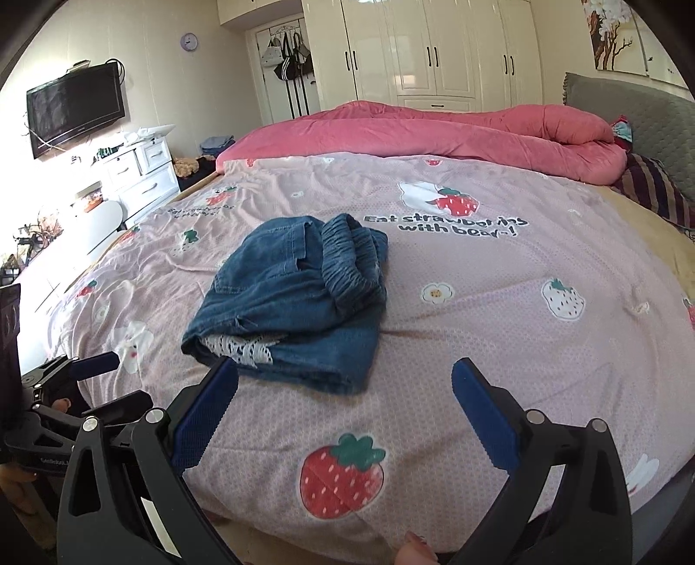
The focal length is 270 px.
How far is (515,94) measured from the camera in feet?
5.73

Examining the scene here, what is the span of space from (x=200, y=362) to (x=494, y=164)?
2.456 ft

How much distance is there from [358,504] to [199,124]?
113.10 inches

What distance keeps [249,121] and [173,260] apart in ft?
10.44

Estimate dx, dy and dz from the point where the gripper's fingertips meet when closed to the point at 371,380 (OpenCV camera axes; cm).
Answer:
(1.9, 3.5, 6.6)

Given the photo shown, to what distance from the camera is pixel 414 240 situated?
1.149 ft

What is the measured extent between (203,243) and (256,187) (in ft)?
0.86

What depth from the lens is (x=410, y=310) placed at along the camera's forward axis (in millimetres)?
252

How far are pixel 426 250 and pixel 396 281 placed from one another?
0.237 feet

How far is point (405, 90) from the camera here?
6.785 ft

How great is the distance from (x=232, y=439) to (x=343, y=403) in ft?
0.32

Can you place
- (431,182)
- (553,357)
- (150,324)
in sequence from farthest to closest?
(431,182) → (150,324) → (553,357)

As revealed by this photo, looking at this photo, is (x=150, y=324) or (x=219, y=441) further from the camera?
(x=150, y=324)

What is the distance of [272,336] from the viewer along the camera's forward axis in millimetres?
221

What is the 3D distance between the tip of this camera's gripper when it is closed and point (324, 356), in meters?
0.06

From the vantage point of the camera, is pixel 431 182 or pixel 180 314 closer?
pixel 180 314

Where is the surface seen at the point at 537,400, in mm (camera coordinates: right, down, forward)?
(146, 86, 149)

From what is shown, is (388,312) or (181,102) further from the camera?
(181,102)

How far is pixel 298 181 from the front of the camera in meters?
0.62

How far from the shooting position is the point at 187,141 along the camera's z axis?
73.32 inches

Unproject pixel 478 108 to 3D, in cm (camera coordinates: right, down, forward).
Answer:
(133.7, -179.4, 198.9)

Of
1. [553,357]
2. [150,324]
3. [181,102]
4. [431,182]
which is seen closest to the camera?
[553,357]

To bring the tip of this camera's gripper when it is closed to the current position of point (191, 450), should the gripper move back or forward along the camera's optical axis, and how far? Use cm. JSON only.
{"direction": "back", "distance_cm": 6.8}

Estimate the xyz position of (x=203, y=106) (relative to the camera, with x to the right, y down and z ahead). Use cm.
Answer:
(-141.3, -179.9, 192.1)

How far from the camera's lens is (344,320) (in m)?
0.23

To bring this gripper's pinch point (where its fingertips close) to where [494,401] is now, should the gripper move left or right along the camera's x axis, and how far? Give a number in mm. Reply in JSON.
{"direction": "right", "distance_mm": 48}

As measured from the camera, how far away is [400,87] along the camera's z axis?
81.09 inches
